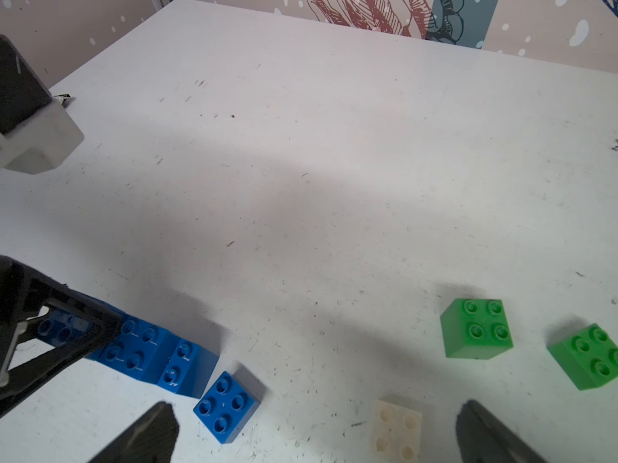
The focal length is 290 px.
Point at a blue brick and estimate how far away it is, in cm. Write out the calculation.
Position in the image: (229, 405)
Edge pixels: (206, 393), (244, 424)
Apparent span = √((244 − 206)² + (424 − 393)²) = 49 px
Real span ≈ 3.5 cm
Depth = focal length × real span / apparent span = 290 × 3.5 / 49 = 20.7 cm
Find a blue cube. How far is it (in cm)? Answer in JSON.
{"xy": [138, 353], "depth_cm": 18.6}
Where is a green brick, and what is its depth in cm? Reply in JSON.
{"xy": [473, 320], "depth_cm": 19.9}
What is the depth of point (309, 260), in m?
0.275
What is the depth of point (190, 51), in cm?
48.2
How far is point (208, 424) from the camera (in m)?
0.196
